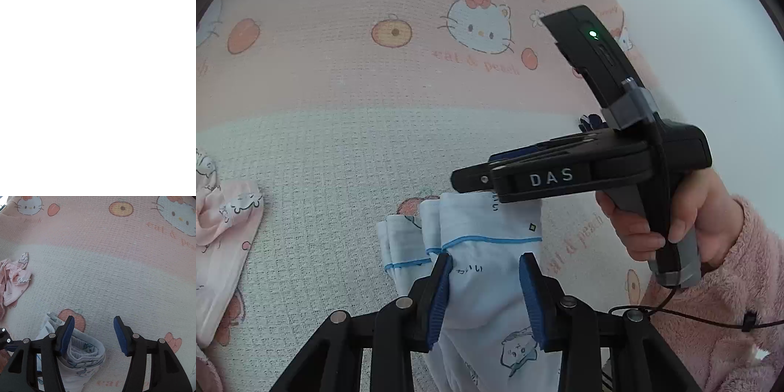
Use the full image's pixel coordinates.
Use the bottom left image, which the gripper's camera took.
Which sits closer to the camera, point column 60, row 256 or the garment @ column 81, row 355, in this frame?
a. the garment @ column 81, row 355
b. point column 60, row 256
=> a. the garment @ column 81, row 355
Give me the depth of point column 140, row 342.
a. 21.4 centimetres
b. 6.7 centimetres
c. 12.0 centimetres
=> b. 6.7 centimetres
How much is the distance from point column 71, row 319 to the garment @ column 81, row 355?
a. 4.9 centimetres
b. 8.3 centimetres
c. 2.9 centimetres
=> a. 4.9 centimetres
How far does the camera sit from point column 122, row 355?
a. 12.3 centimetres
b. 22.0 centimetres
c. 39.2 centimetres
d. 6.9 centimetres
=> a. 12.3 centimetres
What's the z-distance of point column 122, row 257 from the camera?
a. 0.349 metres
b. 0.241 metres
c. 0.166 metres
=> c. 0.166 metres
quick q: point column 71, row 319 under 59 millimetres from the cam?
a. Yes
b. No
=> b. No
